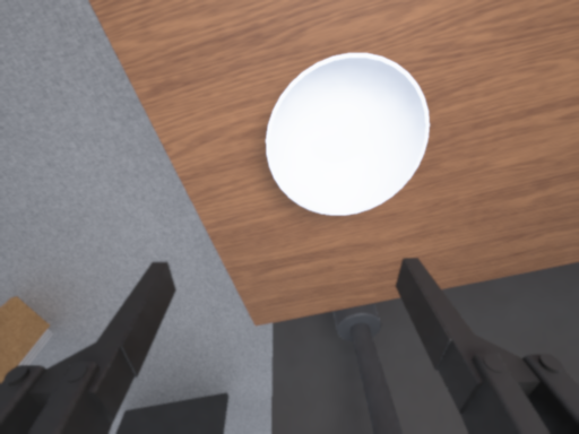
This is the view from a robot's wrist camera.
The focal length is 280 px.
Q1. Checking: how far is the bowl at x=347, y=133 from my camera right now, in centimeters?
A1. 36.2

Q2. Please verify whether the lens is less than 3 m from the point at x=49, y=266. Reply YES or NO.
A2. YES

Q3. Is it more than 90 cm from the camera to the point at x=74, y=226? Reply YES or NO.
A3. YES

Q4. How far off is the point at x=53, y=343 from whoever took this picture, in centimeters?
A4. 167.2

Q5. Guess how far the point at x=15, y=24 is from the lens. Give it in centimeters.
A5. 85.1

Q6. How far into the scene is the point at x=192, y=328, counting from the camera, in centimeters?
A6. 165.0

